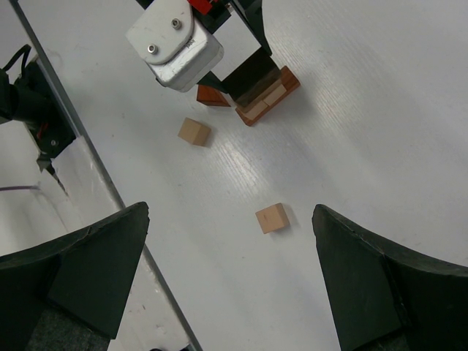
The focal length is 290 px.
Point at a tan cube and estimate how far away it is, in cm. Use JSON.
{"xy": [272, 219], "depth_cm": 36.2}
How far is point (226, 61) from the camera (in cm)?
42.2
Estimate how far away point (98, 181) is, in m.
0.503
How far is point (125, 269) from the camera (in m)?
0.122
